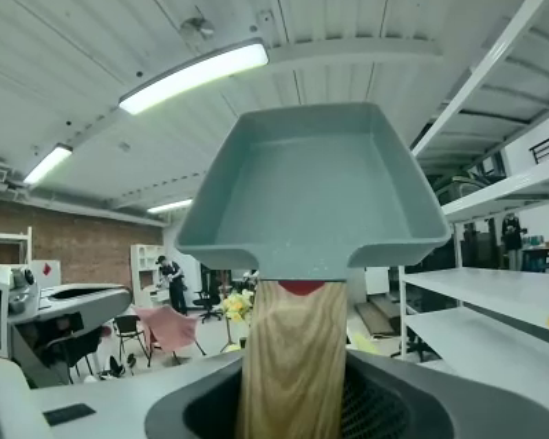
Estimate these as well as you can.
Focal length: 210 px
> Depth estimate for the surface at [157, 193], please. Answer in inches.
Approx. 156.5 in
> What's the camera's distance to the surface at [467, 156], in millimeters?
Approx. 1125 mm
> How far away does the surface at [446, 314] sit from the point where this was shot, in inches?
Approx. 50.1 in
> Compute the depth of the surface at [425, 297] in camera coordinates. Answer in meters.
Approx. 1.783 m
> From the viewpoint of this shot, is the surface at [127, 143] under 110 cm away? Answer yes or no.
No
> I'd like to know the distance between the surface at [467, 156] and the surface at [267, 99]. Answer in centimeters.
Approx. 189.6 cm
